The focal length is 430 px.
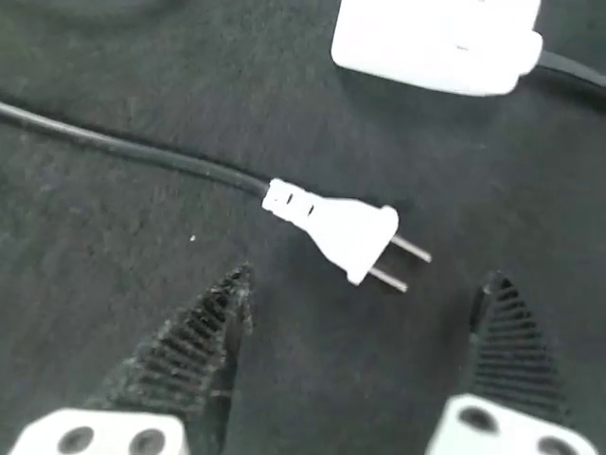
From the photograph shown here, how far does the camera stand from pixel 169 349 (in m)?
0.092

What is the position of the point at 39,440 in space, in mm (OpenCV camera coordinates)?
(-41, 35, 68)

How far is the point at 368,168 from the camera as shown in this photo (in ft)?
0.424

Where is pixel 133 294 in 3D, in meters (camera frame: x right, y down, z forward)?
(-0.050, 0.022, 0.131)

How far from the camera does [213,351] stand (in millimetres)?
93

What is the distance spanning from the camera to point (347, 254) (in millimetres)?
123

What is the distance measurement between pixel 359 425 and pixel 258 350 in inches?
1.89

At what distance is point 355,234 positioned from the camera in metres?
0.121

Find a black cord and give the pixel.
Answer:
(124, 147)

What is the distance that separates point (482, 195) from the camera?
0.136 meters

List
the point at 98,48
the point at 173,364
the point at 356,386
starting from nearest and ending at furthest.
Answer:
the point at 173,364 < the point at 98,48 < the point at 356,386

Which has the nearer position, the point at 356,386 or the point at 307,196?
the point at 307,196

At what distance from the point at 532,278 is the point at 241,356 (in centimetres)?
10.1

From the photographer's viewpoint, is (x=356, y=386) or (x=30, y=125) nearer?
(x=30, y=125)

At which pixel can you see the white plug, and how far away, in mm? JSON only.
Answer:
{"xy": [347, 230], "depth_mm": 122}

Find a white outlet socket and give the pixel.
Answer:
(441, 39)

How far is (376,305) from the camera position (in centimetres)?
14.2

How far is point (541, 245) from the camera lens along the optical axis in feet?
0.469

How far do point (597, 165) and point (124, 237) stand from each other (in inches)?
5.85

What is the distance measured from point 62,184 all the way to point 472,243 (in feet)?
0.409
